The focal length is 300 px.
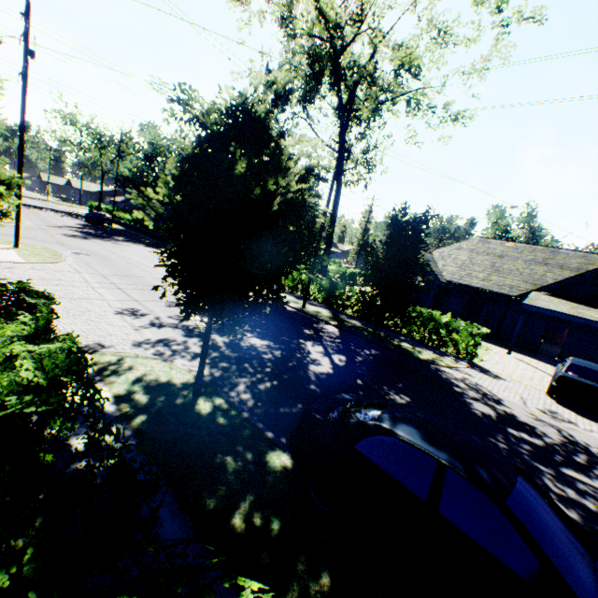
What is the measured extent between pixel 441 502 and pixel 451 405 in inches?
256

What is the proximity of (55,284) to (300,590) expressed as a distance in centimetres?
1328

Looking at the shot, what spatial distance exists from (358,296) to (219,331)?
32.2ft

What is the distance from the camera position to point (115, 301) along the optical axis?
1152 cm

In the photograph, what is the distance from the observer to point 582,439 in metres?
8.88

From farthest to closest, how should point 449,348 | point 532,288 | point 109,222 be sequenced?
1. point 109,222
2. point 532,288
3. point 449,348

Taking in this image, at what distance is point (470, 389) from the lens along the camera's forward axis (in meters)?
10.9

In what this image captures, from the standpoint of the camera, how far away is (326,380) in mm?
8914

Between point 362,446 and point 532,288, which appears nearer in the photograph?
point 362,446

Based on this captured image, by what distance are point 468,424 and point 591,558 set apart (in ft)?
16.8

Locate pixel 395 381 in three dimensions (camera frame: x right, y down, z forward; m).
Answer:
(3.24, 2.77, 10.02)

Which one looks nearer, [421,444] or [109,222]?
[421,444]

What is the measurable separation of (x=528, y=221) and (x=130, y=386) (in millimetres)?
87774

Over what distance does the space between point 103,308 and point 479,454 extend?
11.4m

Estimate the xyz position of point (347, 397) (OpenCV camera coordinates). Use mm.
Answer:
(911, 1866, 5660)

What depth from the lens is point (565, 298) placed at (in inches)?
762

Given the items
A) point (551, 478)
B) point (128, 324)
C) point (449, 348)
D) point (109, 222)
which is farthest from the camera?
point (109, 222)

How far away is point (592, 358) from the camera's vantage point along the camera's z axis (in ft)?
61.8

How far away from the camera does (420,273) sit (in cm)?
1379

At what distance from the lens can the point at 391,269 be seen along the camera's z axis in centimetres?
1305

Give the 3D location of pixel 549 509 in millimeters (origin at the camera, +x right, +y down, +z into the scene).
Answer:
(3007, 2526, 3584)

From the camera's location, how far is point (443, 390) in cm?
1023
